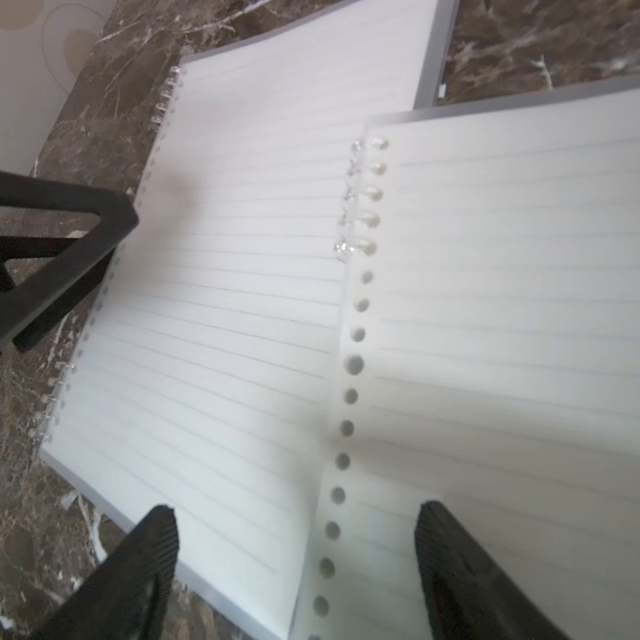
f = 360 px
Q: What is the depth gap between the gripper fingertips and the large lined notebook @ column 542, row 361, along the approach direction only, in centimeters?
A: It's 2.4cm.
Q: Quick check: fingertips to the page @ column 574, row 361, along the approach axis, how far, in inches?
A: Around 0.8in to go.
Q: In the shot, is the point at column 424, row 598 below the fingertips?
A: Yep.
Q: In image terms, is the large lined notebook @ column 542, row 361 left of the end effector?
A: nope
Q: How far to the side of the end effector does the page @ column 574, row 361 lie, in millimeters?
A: 76mm to the right, roughly.
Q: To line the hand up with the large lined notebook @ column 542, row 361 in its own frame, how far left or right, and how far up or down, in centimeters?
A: Move 6.9cm to the right and 3.2cm up.
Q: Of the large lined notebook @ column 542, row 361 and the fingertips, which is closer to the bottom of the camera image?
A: The fingertips are closer to the bottom edge than the large lined notebook @ column 542, row 361.
